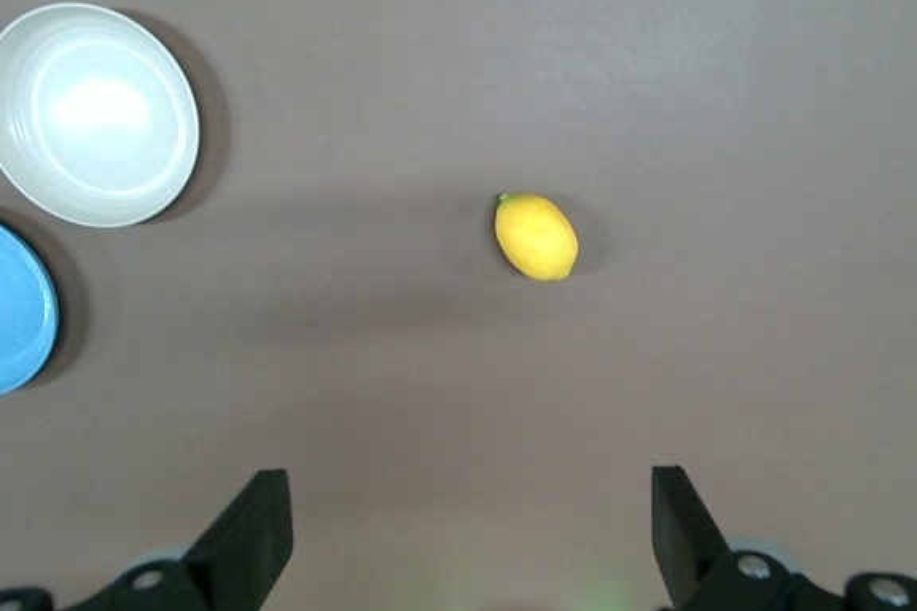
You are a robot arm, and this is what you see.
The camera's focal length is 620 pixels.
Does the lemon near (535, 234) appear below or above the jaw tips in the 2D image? Above
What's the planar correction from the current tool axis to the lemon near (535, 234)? Right 3.3 centimeters, up 3.2 centimeters
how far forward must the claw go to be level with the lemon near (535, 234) 36.8 centimeters
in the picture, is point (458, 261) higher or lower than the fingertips Higher
